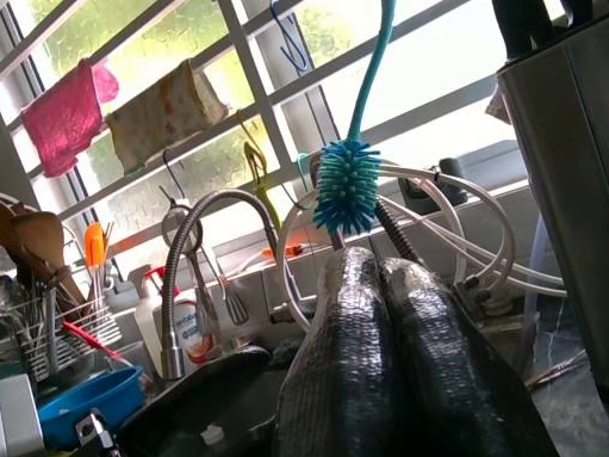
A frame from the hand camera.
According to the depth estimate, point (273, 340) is 29 inches from the camera.
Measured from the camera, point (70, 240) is 38 inches away.
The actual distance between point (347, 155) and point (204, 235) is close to 16 inches.
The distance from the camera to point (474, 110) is 23 inches.
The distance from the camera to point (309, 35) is 27 inches.
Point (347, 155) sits 17 inches from the camera.
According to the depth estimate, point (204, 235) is 31 inches from the camera.
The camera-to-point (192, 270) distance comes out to 31 inches.
